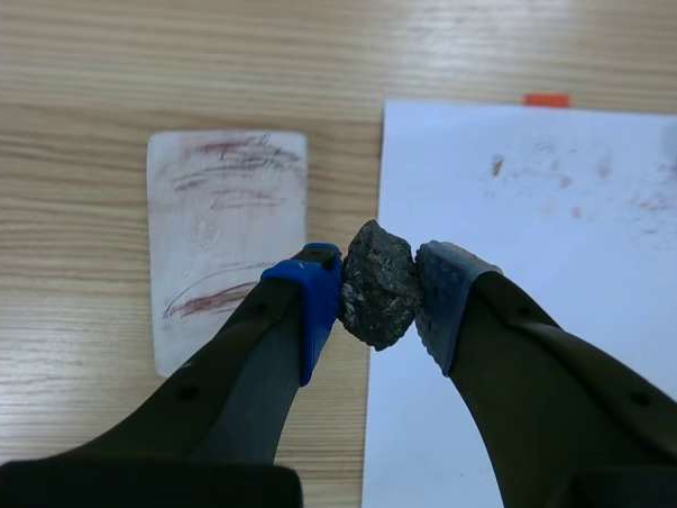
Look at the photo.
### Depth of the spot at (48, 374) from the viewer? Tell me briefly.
19.8 cm, roughly.

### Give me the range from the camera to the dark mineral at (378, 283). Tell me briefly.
12.1 cm or so.

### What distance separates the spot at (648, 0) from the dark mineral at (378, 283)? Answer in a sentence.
It comes to 18.4 cm.

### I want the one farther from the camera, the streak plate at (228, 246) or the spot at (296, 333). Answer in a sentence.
The more distant is the streak plate at (228, 246).

